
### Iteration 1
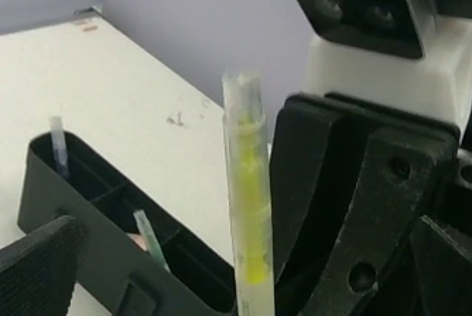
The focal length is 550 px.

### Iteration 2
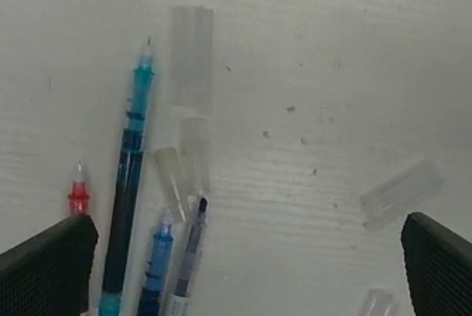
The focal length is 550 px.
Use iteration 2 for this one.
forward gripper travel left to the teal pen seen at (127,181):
7.0 centimeters.
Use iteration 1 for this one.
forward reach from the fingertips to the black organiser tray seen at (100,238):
18.8 centimeters.

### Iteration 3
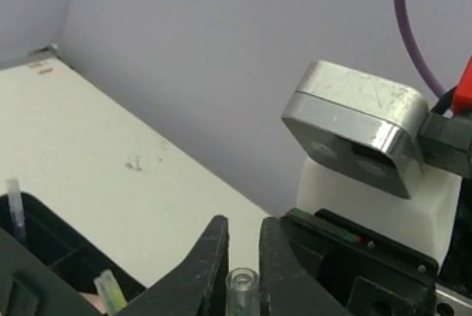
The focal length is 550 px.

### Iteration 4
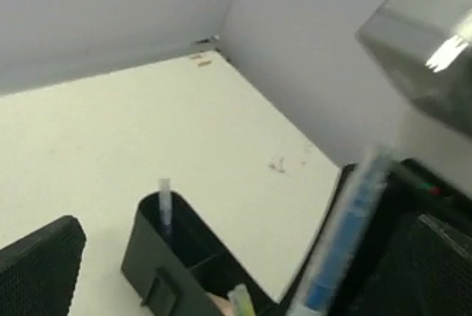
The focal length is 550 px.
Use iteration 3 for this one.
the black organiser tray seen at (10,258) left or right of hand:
Left.

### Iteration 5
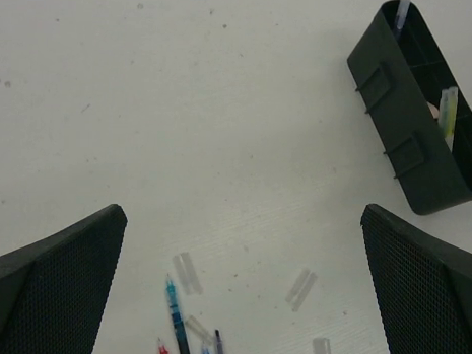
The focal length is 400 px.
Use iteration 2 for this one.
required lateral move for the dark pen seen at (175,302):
Left.

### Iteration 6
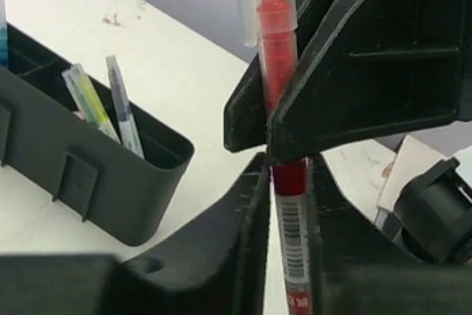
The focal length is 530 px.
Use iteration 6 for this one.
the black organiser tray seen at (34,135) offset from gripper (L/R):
Left 22.7 centimeters.
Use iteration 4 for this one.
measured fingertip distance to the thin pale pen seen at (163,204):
39.9 centimeters.
